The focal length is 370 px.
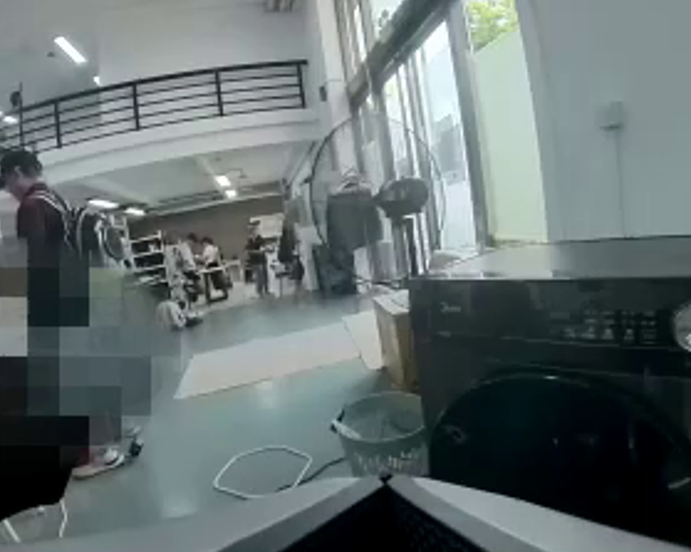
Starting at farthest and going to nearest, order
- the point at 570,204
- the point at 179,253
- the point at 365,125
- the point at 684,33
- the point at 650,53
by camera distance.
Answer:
the point at 179,253 → the point at 365,125 → the point at 570,204 → the point at 650,53 → the point at 684,33

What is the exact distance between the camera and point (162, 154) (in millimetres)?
4633

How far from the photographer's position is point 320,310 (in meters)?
4.087

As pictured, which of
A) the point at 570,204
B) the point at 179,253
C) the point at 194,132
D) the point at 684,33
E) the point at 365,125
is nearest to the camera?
the point at 684,33

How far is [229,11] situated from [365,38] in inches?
83.77

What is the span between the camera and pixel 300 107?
503.0cm

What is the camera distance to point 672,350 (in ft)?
1.212

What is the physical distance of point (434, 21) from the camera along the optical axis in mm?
2417

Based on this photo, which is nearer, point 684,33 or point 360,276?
point 684,33

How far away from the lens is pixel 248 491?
1369 mm

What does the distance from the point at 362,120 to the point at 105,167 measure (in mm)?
3317

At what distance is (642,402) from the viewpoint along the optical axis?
0.407 metres

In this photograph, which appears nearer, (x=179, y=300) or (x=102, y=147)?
(x=102, y=147)

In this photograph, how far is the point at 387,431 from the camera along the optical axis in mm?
1383

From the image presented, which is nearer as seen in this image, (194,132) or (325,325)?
(325,325)

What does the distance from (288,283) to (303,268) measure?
320 mm

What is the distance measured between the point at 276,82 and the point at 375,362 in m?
4.216

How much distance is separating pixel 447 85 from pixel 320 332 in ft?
7.422

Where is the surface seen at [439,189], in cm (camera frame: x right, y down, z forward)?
(72.2, -68.2, 282.3)

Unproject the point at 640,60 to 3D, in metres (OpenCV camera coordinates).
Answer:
(0.898, -0.696, 0.876)

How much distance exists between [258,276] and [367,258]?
5.819ft

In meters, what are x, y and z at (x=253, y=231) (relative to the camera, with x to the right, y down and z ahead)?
(-1.362, -0.662, 5.553)

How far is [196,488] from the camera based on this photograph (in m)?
1.418
